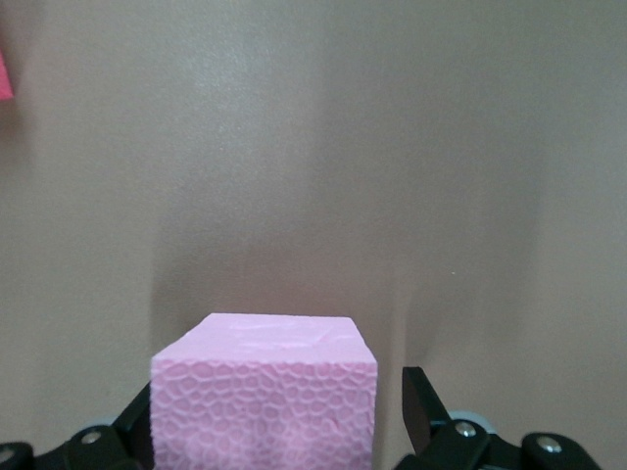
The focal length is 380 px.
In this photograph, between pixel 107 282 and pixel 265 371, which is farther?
pixel 107 282

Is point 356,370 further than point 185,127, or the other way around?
point 185,127

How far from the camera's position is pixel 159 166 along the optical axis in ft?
0.523

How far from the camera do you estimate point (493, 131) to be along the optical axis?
164 millimetres

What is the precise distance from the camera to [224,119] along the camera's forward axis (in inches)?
6.30

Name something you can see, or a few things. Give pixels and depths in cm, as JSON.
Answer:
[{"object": "end pink block", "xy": [265, 393], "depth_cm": 9.9}]

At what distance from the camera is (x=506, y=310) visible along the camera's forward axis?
16.5cm

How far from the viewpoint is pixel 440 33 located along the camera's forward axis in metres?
0.162

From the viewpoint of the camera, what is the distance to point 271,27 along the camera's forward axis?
6.30 inches

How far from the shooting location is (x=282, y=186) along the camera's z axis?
16.1 centimetres

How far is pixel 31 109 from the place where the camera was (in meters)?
0.158

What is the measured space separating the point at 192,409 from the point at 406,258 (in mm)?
103

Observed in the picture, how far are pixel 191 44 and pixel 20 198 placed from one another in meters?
0.097

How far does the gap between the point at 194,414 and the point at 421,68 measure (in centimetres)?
15.6

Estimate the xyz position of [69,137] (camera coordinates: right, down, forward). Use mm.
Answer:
(-104, -42, 158)

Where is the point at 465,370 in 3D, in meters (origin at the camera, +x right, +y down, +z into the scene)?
(0.066, 0.059, 0.165)

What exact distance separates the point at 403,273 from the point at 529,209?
0.062 m
